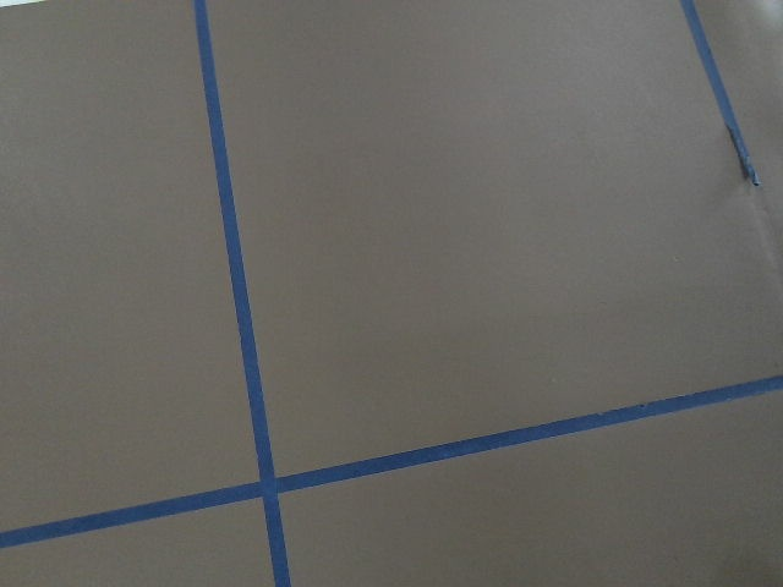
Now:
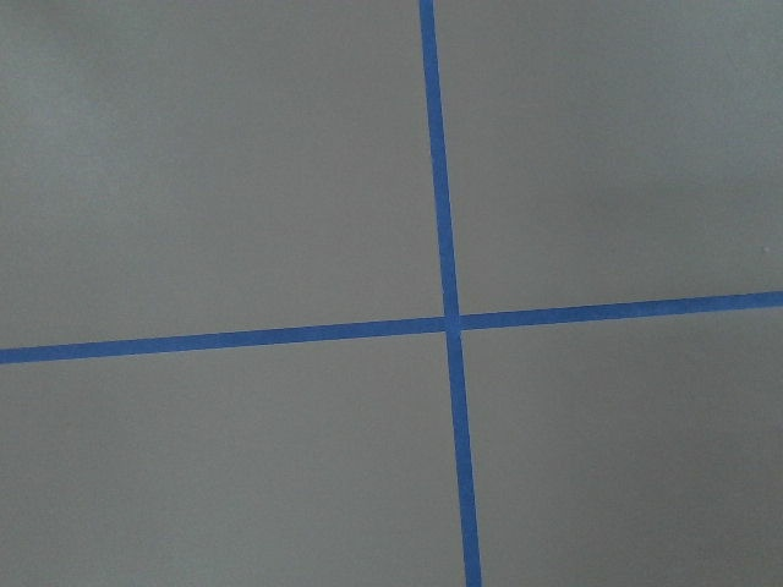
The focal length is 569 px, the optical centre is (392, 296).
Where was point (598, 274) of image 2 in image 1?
[404, 422]
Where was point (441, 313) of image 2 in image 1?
[256, 479]
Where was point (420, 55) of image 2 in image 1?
[220, 229]
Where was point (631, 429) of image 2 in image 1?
[450, 572]
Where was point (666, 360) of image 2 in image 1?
[474, 498]
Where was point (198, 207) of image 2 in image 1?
[4, 397]
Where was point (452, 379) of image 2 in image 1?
[272, 546]
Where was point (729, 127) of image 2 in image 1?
[507, 272]
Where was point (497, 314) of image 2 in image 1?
[311, 473]
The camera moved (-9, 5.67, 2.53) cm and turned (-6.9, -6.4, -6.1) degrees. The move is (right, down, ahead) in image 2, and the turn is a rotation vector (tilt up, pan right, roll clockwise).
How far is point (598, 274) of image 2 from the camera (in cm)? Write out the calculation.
In image 1: (404, 422)
Lens distortion: small
Without the rotation = (404, 422) rotated by (6.9, 6.4, 6.1) degrees = (457, 356)
Disparity in x = 457 - 598 = -141 px
Pixels from centre = 457 - 392 = 65 px
Depth = (focal length × move right - pixels from centre × move ahead) / disparity = (569 × (-9) - 65 × 2.53) / (-141) = (-5121 - 164.45) / (-141) = -5285.45 / (-141) = 37.5 cm
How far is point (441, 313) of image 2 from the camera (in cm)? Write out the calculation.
In image 1: (256, 479)
Lens distortion: small
Without the rotation = (256, 479) rotated by (6.9, 6.4, 6.1) degrees = (311, 392)
Disparity in x = 311 - 441 = -130 px
Pixels from centre = 311 - 392 = -81 px
Depth = (focal length × move right - pixels from centre × move ahead) / disparity = (569 × (-9) - (-81) × 2.53) / (-130) = (-5121 - (-204.93)) / (-130) = -4916.07 / (-130) = 37.8 cm
